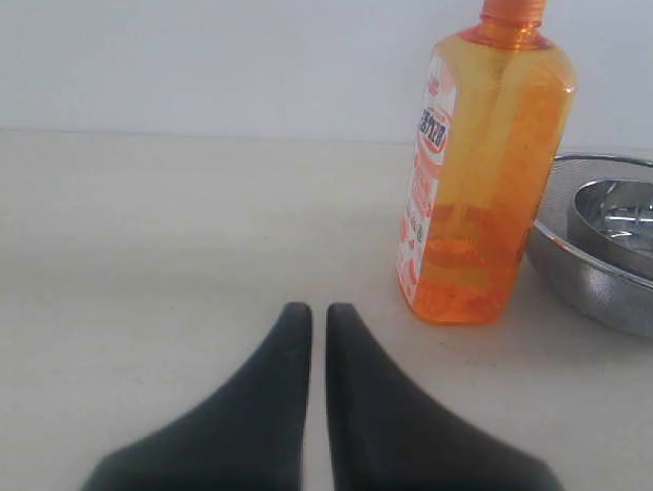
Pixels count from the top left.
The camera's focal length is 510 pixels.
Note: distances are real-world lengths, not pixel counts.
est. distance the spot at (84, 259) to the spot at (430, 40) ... 17.7 in
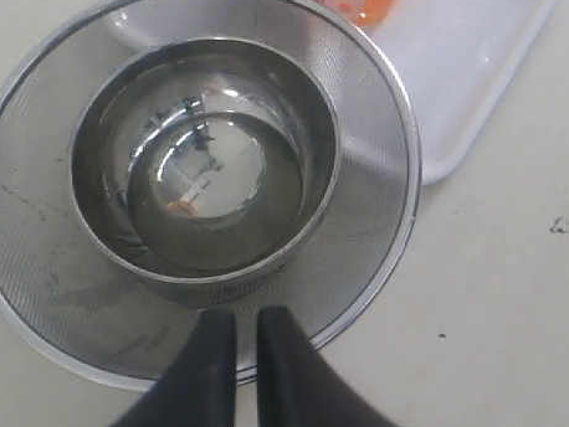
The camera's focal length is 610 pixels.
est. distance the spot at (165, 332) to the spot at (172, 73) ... 5.5 in
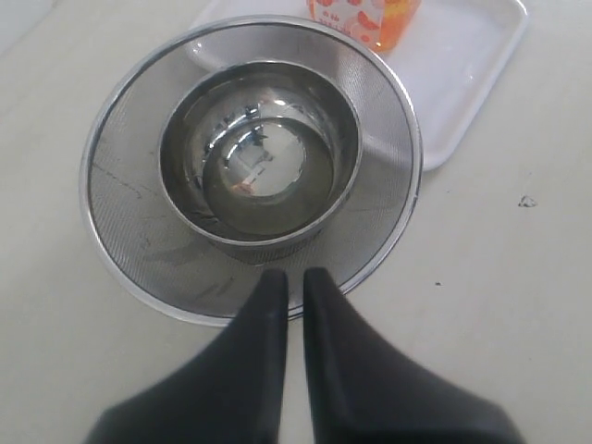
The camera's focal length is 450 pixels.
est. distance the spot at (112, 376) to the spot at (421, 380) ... 12.3 in
